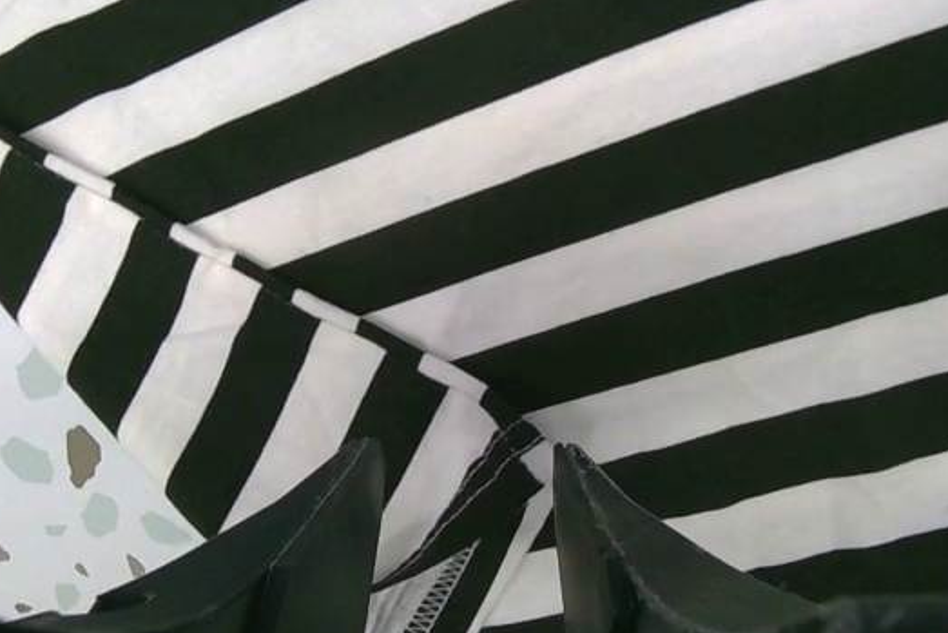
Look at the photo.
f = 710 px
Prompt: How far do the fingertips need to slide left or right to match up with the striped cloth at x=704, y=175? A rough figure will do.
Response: Looks like 6 centimeters right.

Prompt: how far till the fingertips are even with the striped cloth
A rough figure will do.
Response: Something like 6 centimeters.

